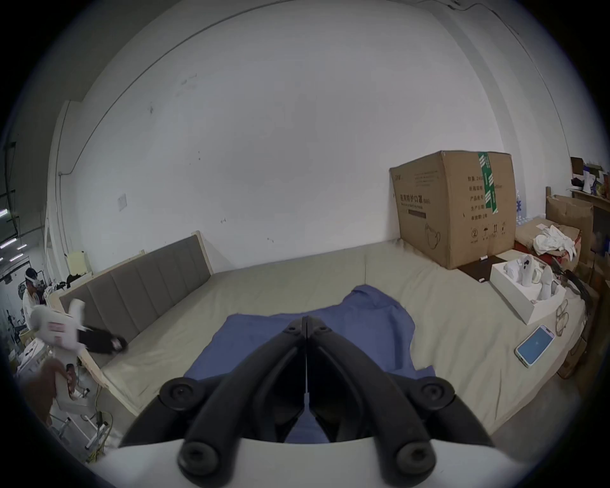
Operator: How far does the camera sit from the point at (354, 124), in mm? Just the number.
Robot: 1018
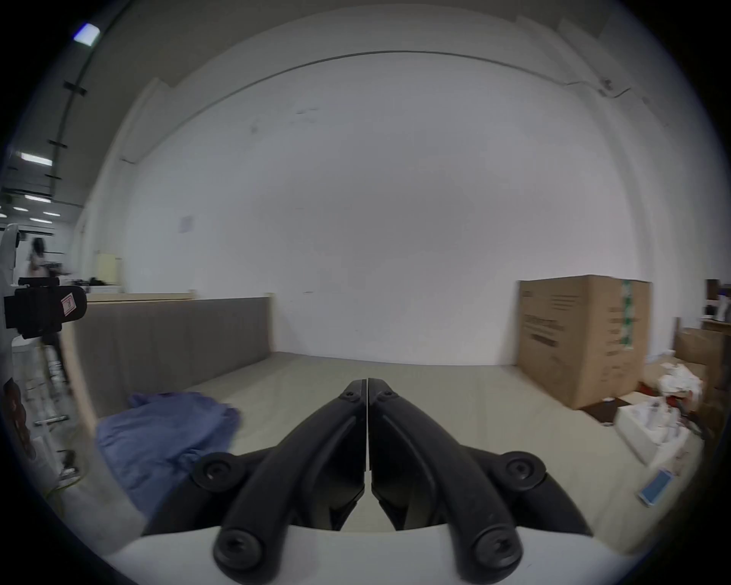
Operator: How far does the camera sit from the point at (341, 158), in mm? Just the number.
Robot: 1253
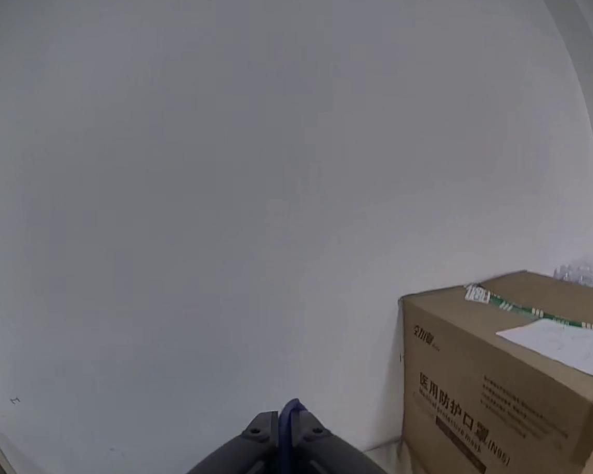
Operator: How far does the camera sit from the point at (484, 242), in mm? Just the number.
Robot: 822
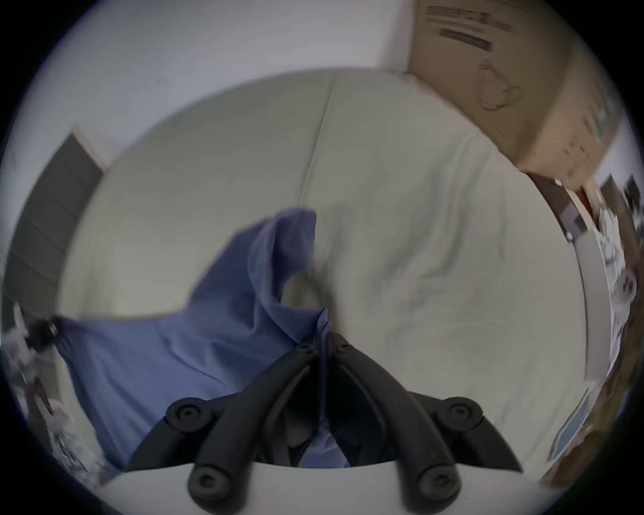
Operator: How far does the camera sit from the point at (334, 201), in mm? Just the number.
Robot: 177
